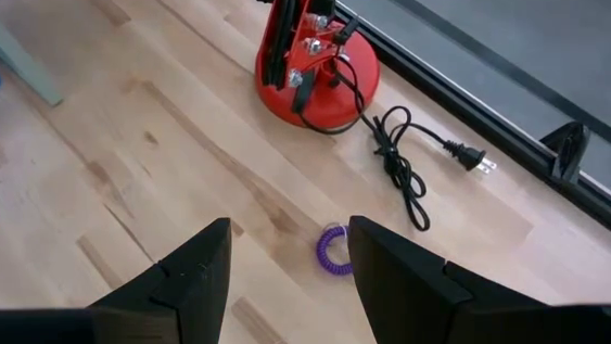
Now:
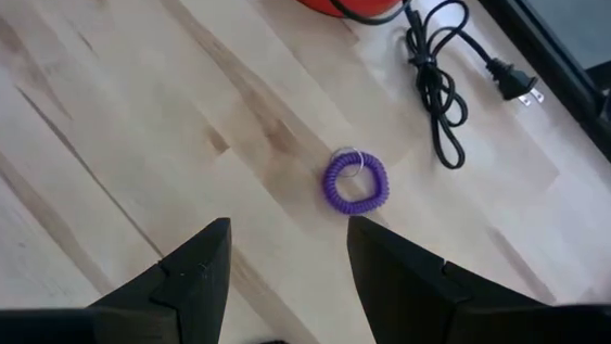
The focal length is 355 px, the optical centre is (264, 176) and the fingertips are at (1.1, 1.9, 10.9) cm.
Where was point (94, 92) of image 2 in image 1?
[152, 203]
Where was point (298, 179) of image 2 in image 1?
[298, 251]
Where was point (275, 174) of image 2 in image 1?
[280, 249]
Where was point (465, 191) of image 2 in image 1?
[442, 248]
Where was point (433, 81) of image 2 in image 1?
[397, 165]
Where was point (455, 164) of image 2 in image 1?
[423, 226]
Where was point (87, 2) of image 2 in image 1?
[147, 146]
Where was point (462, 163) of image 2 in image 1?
[429, 225]
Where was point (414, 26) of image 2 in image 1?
[374, 128]
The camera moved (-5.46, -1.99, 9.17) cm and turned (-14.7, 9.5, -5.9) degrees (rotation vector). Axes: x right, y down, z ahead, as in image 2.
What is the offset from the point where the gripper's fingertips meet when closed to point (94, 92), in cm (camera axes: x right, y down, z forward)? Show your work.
Same point in image 1: (152, 203)
Lens distortion: small
Corrected for the turn = (152, 203) rotated by (14.7, -9.5, 5.9) degrees = (83, 94)
Disparity in x = 83 - 94 = -11 px
Pixels from centre = 83 - 264 = -181 px
Depth = (focal length * move right - pixels from centre * move ahead) / disparity = (355 * (-5.46) - (-181) * 9.17) / (-11) = (-1938.3 - (-1659.77)) / (-11) = -278.53 / (-11) = 25.3 cm
Right of the camera = (x - centre x) * depth / focal length = (94 - 264) * 25.3 / 355 = -12.1 cm
Down from the camera = (y - centre y) * depth / focal length = (92 - 176) * 25.3 / 355 = -6.0 cm
From the fingertips = (right, down, depth) - fingertips = (-12.1, -6.0, 25.3) - (1.1, 1.9, 10.9) = (-13.2, -7.9, 14.4) cm
Between the fingers? no
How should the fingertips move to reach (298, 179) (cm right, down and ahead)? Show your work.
Same point in image 1: (298, 251)
Lens distortion: small
Corrected for the turn = (298, 251) rotated by (14.7, -9.5, 5.9) degrees = (236, 159)
Disparity in x = 236 - 298 = -62 px
Pixels from centre = 236 - 264 = -28 px
Depth = (focal length * move right - pixels from centre * move ahead) / disparity = (355 * (-5.46) - (-28) * 9.17) / (-62) = (-1938.3 - (-256.76)) / (-62) = -1681.54 / (-62) = 27.1 cm
Right of the camera = (x - centre x) * depth / focal length = (298 - 264) * 27.1 / 355 = 2.6 cm
Down from the camera = (y - centre y) * depth / focal length = (179 - 176) * 27.1 / 355 = 0.2 cm
From the fingertips = (right, down, depth) - fingertips = (2.6, 0.2, 27.1) - (1.1, 1.9, 10.9) = (1.5, -1.7, 16.2) cm
Between the fingers? no
